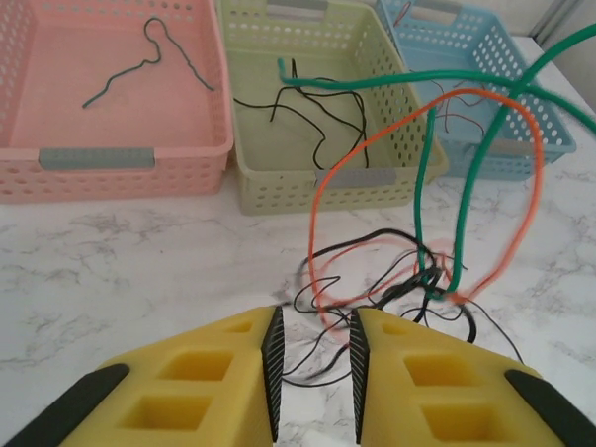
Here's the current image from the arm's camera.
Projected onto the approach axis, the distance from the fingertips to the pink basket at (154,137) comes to 326 millimeters.
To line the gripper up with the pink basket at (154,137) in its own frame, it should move 180 millimeters to the left and 62 millimeters down.
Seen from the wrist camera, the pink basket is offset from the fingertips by 180 millimeters to the left.
